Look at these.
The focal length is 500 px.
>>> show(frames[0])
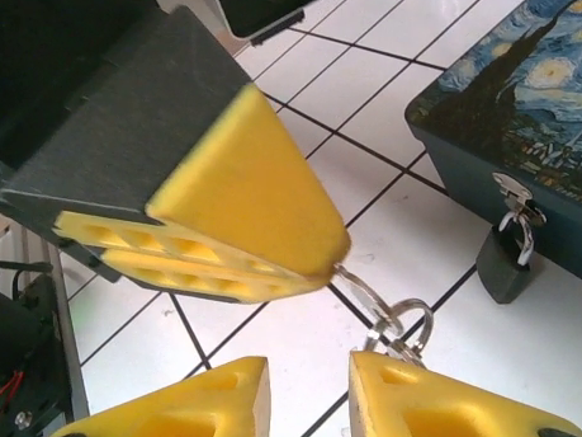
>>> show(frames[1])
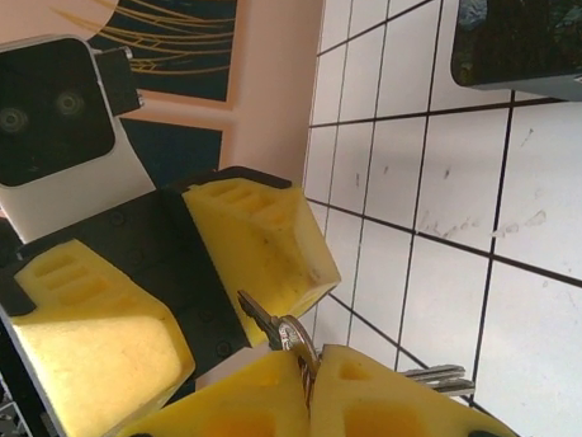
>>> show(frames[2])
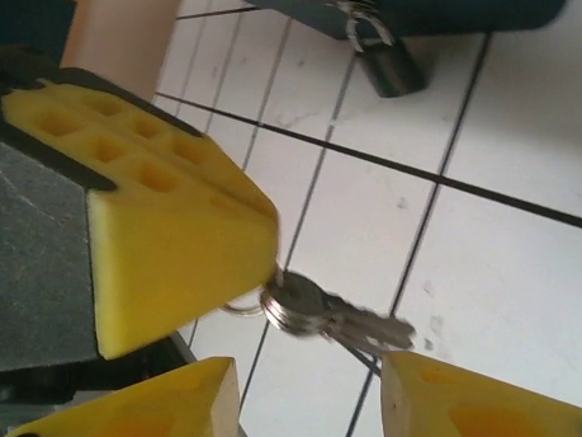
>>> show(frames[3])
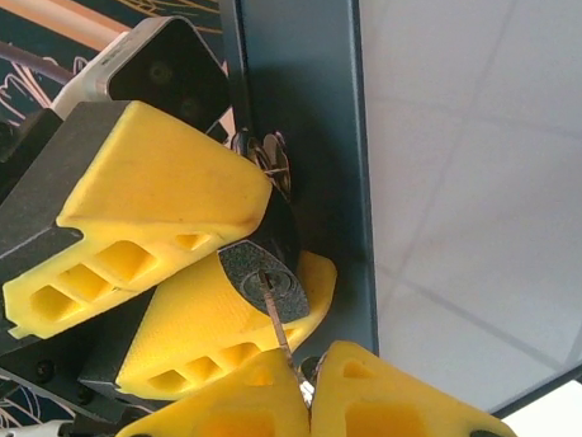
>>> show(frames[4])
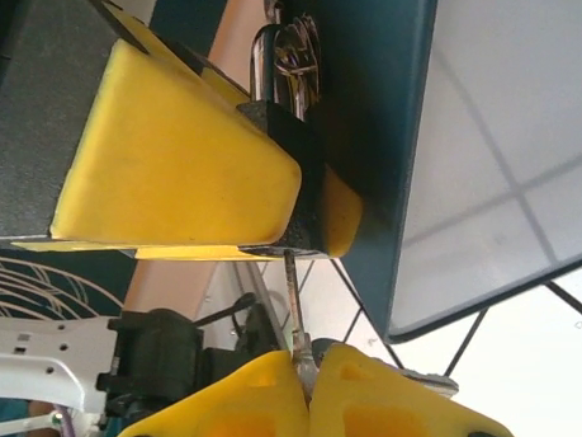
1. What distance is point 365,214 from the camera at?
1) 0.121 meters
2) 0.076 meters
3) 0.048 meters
1)
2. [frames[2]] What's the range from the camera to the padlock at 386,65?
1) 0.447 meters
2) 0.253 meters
2)
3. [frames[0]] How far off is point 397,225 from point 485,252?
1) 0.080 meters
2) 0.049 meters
1)
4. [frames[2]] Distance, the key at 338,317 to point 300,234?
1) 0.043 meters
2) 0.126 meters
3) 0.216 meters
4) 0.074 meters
3)
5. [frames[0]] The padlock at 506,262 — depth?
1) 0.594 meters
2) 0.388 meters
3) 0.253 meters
3)
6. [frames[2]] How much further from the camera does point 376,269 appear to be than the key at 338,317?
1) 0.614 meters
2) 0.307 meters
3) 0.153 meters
3)
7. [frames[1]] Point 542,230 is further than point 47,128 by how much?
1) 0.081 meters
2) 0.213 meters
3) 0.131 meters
3)
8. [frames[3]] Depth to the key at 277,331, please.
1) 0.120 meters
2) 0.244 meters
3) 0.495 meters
1)
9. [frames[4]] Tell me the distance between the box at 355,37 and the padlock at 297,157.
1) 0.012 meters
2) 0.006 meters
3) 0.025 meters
3)
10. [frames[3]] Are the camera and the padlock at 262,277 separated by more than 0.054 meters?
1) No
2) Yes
2)
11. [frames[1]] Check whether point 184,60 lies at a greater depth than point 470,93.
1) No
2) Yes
2)
